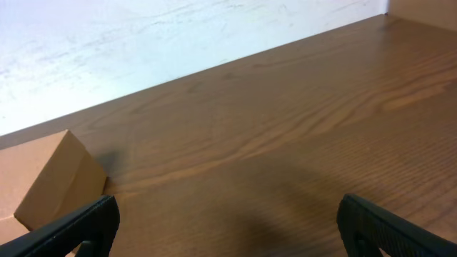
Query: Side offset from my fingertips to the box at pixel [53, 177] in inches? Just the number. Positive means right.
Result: -7.9
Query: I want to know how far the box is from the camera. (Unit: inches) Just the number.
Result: 10.4
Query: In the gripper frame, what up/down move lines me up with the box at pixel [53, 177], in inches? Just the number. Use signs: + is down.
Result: 3.6
